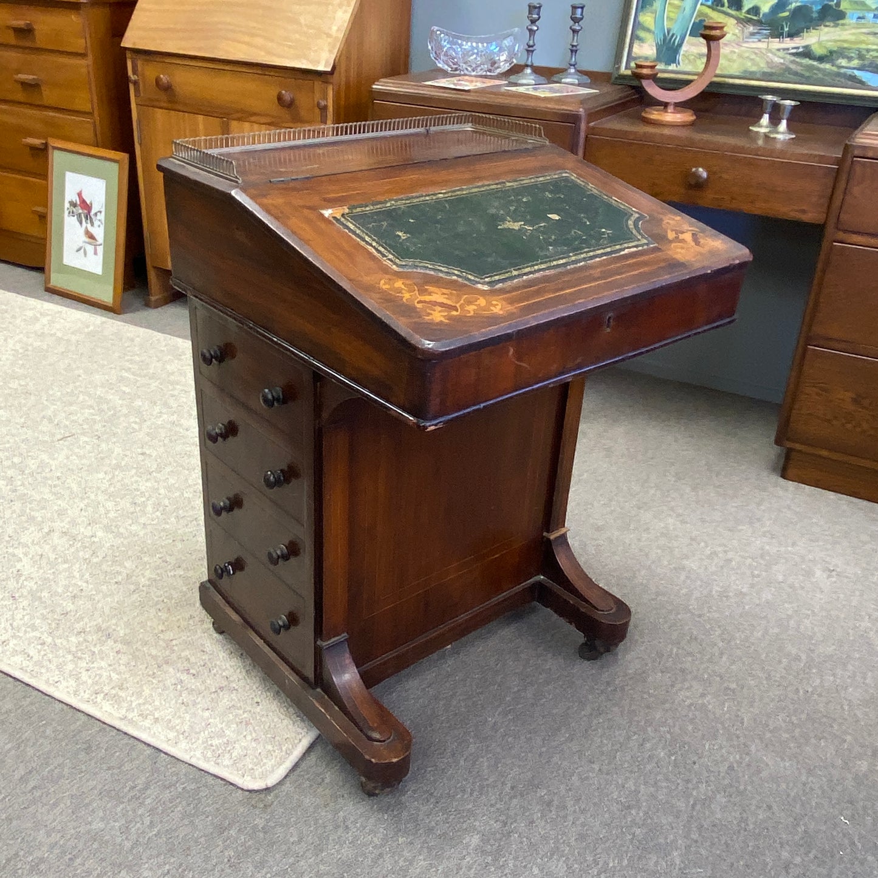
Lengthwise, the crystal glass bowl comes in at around 0.2 m.
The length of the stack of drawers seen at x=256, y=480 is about 0.5 m.
